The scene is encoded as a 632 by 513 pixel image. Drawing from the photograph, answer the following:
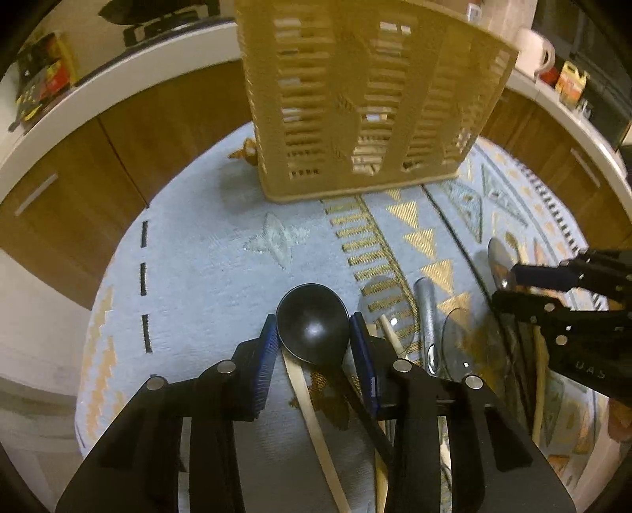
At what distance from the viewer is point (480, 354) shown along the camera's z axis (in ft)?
0.411

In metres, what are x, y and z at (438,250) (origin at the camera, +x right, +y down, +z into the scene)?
(0.088, -0.008, 0.159)

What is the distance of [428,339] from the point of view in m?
0.131

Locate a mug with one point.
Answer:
[533,51]

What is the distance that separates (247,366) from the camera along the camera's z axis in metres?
0.081

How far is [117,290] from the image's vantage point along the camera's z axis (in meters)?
0.138

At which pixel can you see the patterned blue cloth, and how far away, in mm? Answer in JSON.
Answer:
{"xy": [198, 268], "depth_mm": 148}

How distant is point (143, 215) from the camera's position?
0.551 feet

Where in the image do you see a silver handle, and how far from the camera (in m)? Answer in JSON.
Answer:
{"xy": [427, 308], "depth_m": 0.140}

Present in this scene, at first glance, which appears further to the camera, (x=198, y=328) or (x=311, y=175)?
(x=311, y=175)

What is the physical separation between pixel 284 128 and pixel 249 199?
0.069 meters

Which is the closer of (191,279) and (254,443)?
(254,443)

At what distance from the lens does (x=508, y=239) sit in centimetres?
16.7

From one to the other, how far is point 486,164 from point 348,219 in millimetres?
199

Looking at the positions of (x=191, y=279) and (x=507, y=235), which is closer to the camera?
(x=191, y=279)

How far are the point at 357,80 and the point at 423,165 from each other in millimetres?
99

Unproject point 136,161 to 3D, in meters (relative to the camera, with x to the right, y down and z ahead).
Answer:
(-0.265, -0.149, 0.263)

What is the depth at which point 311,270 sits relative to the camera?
15.0cm

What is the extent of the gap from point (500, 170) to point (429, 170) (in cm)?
13.3

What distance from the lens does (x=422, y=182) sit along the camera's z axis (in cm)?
18.4

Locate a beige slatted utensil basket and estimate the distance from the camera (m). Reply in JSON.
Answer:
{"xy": [356, 99], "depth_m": 0.108}
